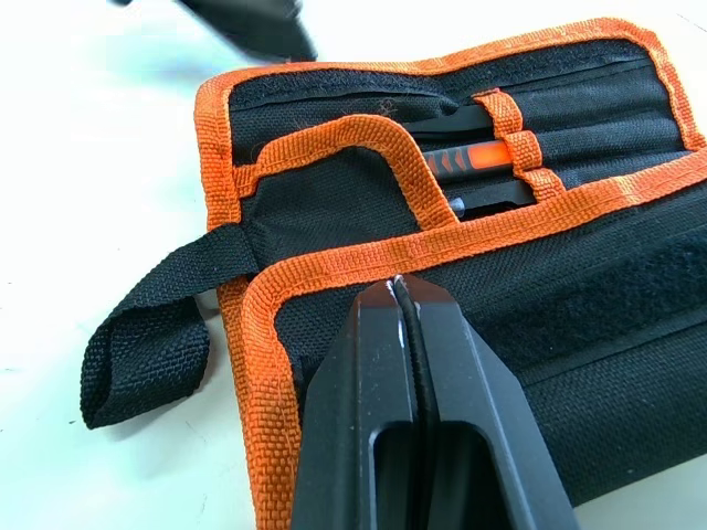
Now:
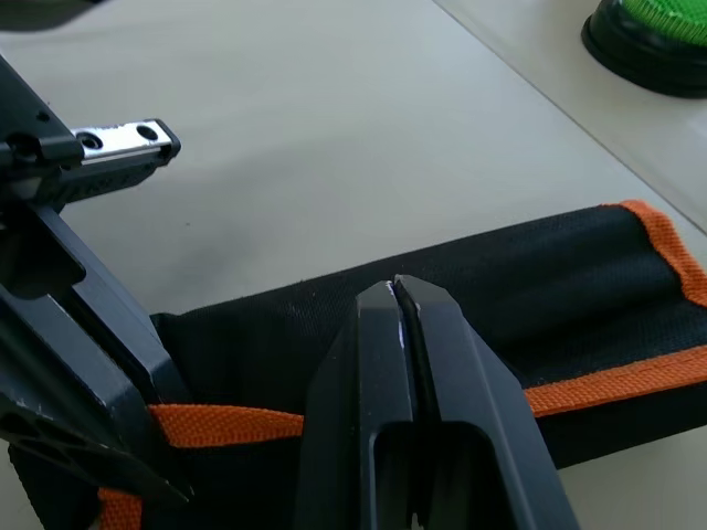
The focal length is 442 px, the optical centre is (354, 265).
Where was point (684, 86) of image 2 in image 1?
out of view
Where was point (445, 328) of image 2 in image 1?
on the gripper
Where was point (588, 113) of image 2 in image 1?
out of view
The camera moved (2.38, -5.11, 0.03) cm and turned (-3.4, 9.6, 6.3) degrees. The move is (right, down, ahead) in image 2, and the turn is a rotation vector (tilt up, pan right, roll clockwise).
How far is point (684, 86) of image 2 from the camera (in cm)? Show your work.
In image 1: out of view, so can't triangulate
Estimated depth: about 26.3 cm
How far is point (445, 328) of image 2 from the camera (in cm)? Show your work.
In image 1: it moves with the camera, so can't triangulate
Estimated depth: about 7.0 cm
